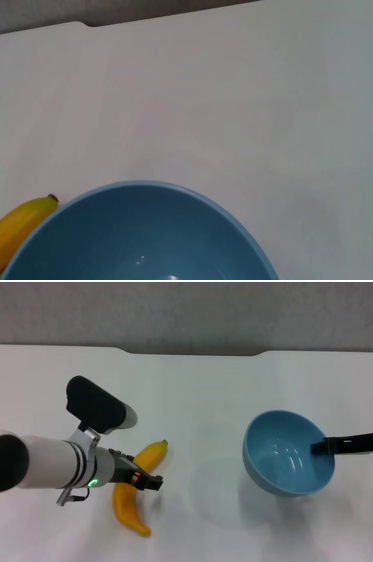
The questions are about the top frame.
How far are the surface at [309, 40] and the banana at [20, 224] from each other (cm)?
36.4 centimetres.

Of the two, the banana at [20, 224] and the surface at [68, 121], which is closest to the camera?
The banana at [20, 224].

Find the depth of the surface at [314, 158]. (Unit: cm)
32.8 centimetres.

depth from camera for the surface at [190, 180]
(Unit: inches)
13.7 inches.

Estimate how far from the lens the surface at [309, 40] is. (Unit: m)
0.406 metres.

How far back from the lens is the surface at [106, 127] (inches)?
16.6 inches.

